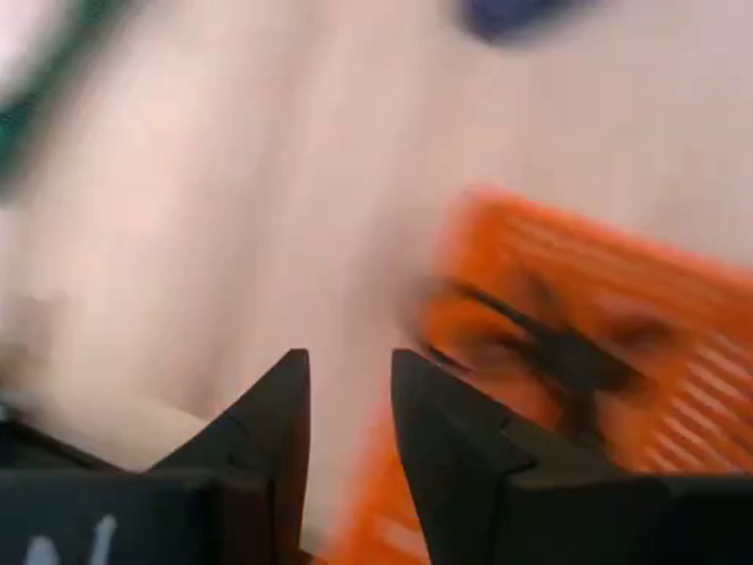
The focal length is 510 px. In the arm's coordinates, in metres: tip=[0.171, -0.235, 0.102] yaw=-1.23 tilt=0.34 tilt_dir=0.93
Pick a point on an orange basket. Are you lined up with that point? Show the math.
Orange basket: pixel (687, 316)
Going straight down, the gripper lands at: (384, 311)
Error right in the picture ≈ 0.103 m
Error up in the picture ≈ 0.006 m
Picture right, in the arm's axes = (cos(yaw), sin(yaw)) = (cos(-1.23), sin(-1.23)) = (0.334, -0.942)
Picture up, in the arm's axes = (-sin(yaw), cos(yaw)) = (0.942, 0.334)
Move = error right × picture right + error up × picture up = 0.103 × (0.334, -0.942) + 0.006 × (0.942, 0.334) = (0.040, -0.095) m
Goal = tip + move = (0.171, -0.235) + (0.040, -0.095) = (0.211, -0.330) m
Length of the move = √(0.040² + (-0.095)²) = 0.103 m
Lined up (within 0.02 m)? 0.103 ≥ 0.02, so no
